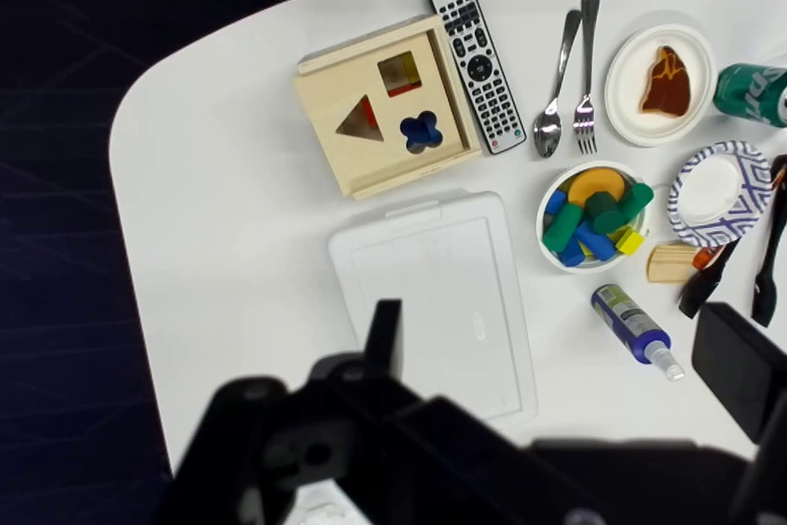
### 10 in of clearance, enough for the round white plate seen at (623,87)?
yep

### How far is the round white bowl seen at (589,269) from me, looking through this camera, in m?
0.724 m

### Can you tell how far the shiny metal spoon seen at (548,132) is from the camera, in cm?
67.9 cm

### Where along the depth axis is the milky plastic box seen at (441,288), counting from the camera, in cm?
63.8 cm

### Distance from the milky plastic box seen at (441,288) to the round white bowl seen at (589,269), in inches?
8.5 in

